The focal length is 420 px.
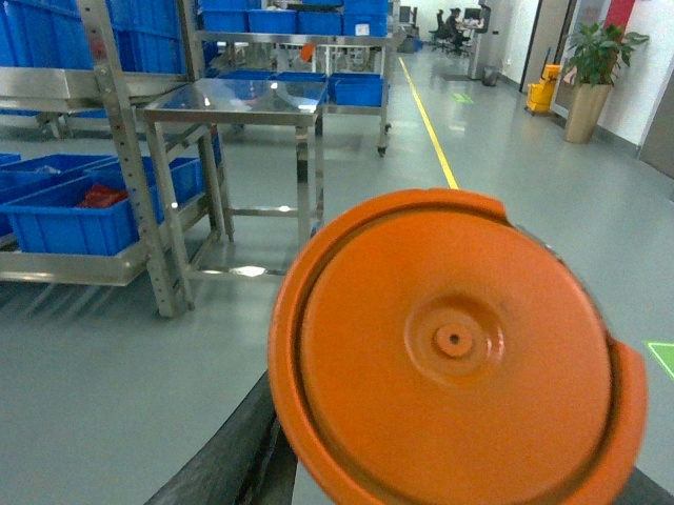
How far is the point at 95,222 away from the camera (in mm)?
1309

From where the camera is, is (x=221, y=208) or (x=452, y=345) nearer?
(x=452, y=345)

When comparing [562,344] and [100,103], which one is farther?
[100,103]

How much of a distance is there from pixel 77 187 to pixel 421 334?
75.13 inches

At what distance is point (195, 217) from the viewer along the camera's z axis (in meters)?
1.958

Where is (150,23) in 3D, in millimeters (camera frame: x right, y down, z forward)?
(-703, -864, 1517)

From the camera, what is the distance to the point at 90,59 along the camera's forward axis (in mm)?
1263

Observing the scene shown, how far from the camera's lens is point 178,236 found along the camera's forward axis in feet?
4.987

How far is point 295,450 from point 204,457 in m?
0.014

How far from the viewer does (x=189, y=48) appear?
5.541 ft

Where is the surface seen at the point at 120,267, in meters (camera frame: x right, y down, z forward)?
(-0.719, 0.017, 1.351)

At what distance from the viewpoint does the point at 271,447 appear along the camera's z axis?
2.86 inches

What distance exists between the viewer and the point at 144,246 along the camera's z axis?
4.769 feet

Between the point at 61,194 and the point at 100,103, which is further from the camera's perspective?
the point at 61,194

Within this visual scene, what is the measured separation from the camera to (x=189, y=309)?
1.707 meters

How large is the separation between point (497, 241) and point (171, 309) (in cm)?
169.7
